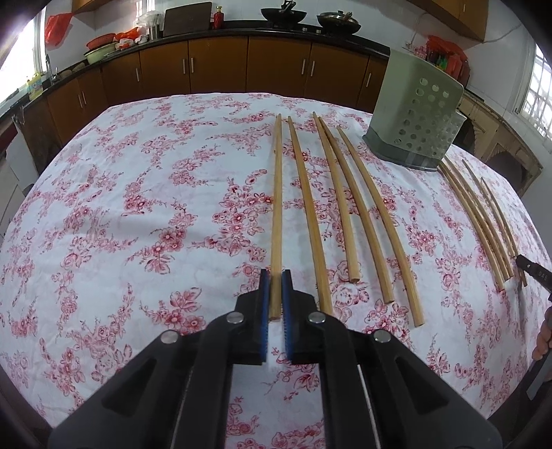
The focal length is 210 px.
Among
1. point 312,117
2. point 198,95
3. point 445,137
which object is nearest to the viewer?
point 445,137

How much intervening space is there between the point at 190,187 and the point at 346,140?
199 mm

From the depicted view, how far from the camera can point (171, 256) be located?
0.431ft

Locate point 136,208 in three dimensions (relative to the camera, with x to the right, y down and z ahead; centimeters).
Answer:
(-11.8, -1.5, 15.3)

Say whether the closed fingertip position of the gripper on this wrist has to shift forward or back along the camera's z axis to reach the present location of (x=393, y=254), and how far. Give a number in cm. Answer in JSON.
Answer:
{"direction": "forward", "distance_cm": 2.2}

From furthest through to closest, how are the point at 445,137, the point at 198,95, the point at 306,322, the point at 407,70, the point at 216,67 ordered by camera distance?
the point at 216,67 > the point at 198,95 > the point at 445,137 > the point at 407,70 > the point at 306,322

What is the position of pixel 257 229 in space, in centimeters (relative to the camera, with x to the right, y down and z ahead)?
(-1.3, 0.3, 15.3)

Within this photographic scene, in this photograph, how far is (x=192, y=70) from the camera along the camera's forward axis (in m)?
1.020

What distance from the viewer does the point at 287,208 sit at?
169 mm

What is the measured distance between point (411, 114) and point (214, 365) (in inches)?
10.99

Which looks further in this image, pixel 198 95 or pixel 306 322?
pixel 198 95

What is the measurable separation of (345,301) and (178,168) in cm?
18.6

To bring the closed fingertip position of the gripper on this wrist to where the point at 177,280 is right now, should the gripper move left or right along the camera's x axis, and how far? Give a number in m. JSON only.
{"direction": "left", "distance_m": 0.062}

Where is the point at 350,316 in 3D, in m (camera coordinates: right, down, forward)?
(0.047, 0.057, 0.120)

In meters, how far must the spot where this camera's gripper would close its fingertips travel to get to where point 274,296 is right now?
0.013

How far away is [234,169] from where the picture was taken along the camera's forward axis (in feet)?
0.629

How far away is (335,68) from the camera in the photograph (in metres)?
1.029

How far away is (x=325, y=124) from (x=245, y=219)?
0.658 ft

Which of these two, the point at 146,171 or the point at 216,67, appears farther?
the point at 216,67

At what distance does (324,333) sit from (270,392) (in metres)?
0.061

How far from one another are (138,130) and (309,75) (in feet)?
4.065

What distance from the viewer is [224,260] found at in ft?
0.444

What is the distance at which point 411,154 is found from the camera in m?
0.227

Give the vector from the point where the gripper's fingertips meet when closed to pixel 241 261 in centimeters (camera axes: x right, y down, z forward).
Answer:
(-2.2, -1.1, 0.6)

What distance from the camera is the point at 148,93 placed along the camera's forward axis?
109.1cm

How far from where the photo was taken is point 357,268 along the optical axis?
0.138 m

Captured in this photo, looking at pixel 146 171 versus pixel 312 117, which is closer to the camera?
pixel 146 171
